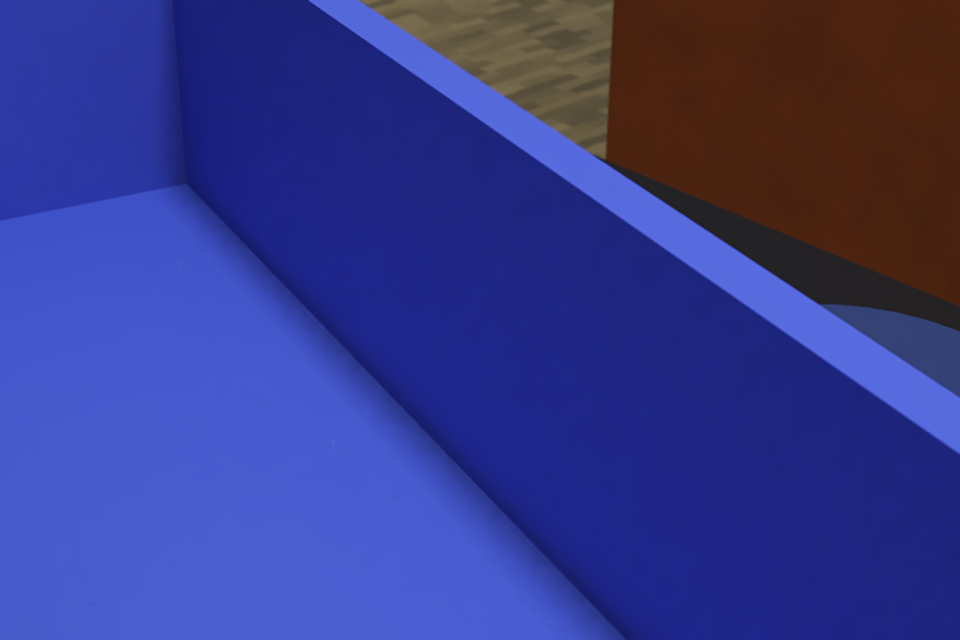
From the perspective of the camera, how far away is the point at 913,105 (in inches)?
26.75

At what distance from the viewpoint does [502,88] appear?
7.282 ft

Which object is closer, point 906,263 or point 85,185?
point 85,185

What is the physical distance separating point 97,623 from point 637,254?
0.356 feet

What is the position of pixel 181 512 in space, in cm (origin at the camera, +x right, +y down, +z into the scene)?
(-5.4, 3.5, 30.8)

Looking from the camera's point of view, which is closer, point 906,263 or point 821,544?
point 821,544

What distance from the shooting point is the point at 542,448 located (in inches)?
11.39

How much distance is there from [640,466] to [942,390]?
6.3 centimetres

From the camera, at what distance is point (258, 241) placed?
39.5 cm

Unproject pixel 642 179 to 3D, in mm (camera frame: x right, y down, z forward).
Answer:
(42, -37, 447)

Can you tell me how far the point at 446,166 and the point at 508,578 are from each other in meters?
0.072

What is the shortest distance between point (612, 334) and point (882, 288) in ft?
0.502

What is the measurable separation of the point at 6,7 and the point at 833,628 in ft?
0.830

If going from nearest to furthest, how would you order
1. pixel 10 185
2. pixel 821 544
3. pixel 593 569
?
1. pixel 821 544
2. pixel 593 569
3. pixel 10 185

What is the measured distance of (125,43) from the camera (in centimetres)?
41.0

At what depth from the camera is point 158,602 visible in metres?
0.285

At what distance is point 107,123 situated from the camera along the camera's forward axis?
41.6 cm

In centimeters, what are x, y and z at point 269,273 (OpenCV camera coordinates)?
(-4.8, -1.1, 39.1)

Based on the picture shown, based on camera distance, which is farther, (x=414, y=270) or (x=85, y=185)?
(x=85, y=185)

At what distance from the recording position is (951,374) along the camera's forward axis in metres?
0.322

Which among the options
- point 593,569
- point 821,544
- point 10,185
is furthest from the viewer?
point 10,185

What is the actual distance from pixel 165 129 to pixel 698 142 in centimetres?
39.1

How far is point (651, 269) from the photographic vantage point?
0.246 metres
